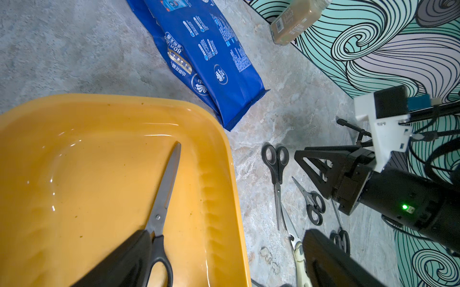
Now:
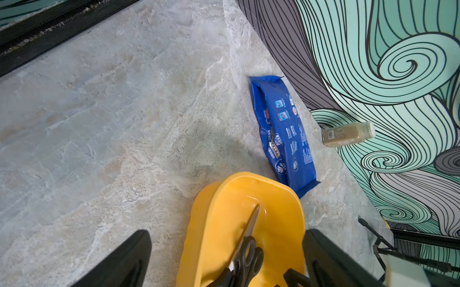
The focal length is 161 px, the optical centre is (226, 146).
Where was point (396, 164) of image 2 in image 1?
[372, 39]
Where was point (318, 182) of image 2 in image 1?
[267, 91]
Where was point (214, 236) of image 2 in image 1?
[107, 201]
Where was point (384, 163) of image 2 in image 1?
[358, 43]
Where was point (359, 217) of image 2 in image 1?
[338, 118]
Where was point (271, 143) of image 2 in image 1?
[170, 53]
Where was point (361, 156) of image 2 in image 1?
[329, 46]
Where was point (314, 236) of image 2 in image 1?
on the gripper
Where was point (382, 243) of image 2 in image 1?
[364, 136]
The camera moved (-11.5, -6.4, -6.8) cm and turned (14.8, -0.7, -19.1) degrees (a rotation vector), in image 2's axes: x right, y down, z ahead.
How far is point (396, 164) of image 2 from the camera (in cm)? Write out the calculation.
Same point in image 1: (372, 39)
Lens distortion: small, but non-square pixels can throw off triangulation
Estimated depth ≈ 50.1 cm
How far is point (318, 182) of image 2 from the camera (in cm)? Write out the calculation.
Same point in image 1: (267, 91)
Lens distortion: small
With the camera's turn undone = (267, 91) rotated by (-14.8, 0.7, 19.1) degrees = (276, 150)
Disparity in x = 276 - 318 = -42 px
Pixels from centre = 276 - 226 = 50 px
Depth = (focal length * move right - pixels from centre * move ahead) / disparity = (161 * (-11.5) - 50 * (-6.8)) / (-42) = (-1851.5 - (-340)) / (-42) = -1511.5 / (-42) = 36.0 cm
